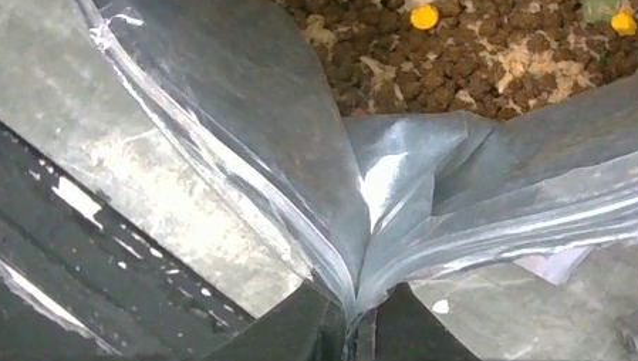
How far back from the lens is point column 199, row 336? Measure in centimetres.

approx. 37.7 cm

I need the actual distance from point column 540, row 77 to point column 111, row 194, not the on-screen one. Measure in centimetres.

approx. 25.6 cm

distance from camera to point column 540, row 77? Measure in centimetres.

approx. 29.7 cm

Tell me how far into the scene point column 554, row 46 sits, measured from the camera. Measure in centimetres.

approx. 29.6 cm

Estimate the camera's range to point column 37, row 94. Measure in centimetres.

approx. 38.8 cm

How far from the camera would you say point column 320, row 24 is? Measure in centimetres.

approx. 31.0 cm

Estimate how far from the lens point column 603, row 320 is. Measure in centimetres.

approx. 34.9 cm

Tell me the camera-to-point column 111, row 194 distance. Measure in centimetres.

approx. 38.3 cm

